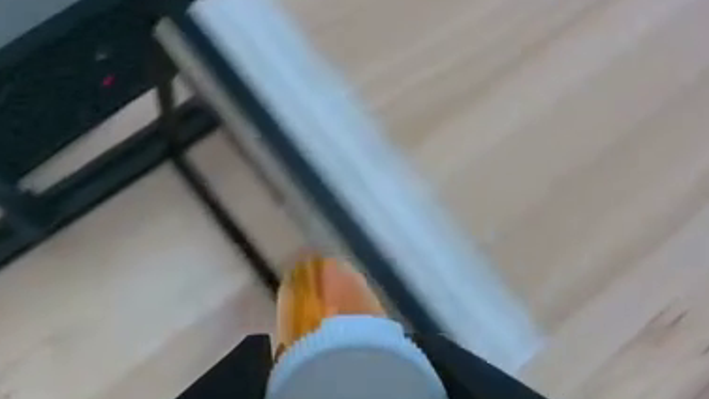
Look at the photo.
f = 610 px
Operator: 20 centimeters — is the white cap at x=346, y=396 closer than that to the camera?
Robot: Yep
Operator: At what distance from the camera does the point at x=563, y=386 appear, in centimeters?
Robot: Its depth is about 39.6 centimeters.
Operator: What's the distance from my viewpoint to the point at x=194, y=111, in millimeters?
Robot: 389 millimeters from the camera.
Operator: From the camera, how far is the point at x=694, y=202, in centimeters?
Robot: Somewhere near 27.7 centimeters.
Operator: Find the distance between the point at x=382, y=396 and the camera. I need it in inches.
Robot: Roughly 3.2 inches from the viewpoint.
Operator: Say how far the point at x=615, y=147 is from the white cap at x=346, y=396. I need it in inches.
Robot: I'd say 9.0 inches.
